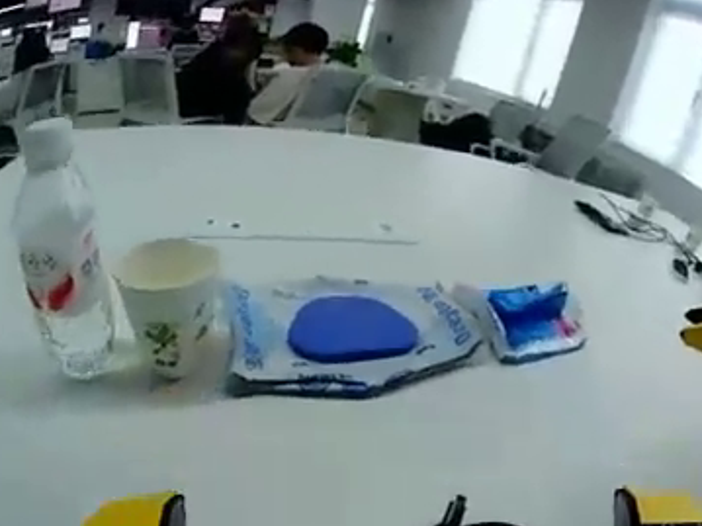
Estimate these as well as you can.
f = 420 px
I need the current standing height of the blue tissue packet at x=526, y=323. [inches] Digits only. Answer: 1.4
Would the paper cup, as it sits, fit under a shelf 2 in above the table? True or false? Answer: False.
